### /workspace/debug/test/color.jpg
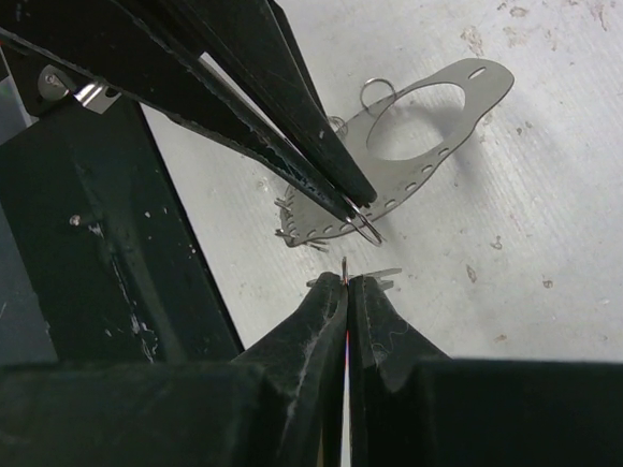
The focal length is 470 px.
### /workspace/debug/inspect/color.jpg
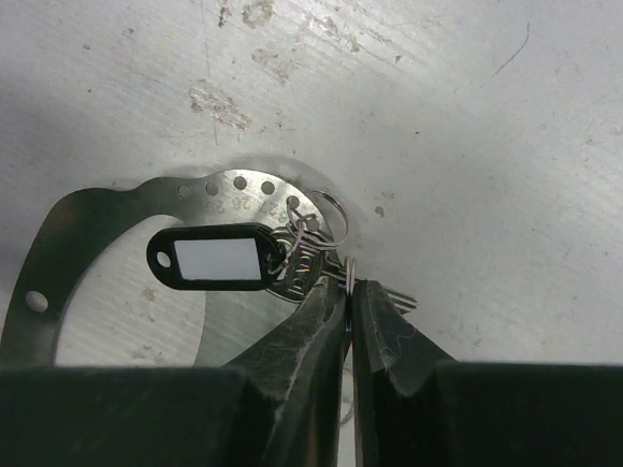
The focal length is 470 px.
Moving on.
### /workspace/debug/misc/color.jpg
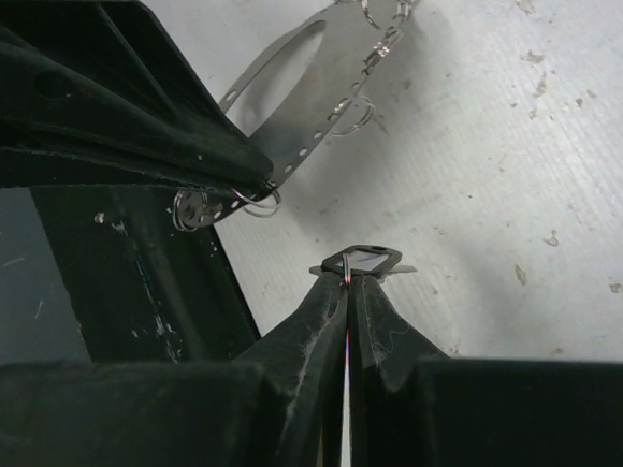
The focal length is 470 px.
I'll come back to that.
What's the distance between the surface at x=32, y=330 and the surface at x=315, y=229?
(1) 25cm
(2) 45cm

1

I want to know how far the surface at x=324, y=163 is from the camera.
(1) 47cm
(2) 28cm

2

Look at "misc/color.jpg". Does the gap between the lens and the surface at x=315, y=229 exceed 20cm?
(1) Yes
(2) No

1

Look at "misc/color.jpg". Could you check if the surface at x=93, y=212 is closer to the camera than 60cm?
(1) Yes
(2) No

1

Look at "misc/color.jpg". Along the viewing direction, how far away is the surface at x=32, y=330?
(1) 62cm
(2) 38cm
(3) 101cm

2

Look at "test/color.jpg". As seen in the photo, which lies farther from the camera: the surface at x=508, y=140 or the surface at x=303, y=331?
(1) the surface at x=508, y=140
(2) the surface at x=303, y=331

1

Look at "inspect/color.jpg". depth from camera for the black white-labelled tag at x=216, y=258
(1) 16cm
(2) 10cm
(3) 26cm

1

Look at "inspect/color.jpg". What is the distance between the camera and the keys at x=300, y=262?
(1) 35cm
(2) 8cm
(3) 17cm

3

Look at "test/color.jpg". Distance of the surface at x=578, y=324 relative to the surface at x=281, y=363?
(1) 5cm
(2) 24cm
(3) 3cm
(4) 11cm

2

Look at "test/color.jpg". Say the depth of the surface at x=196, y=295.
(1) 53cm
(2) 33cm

2

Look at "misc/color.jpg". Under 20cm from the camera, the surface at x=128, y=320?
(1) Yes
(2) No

2

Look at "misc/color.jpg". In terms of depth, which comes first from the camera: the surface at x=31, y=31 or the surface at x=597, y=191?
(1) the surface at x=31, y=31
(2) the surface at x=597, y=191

1

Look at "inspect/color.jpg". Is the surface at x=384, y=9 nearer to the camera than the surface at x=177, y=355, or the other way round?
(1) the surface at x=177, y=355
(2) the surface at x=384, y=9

2

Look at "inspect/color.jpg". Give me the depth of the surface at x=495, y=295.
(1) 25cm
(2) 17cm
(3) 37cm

2

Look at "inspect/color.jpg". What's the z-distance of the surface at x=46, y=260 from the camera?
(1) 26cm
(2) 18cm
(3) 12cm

2

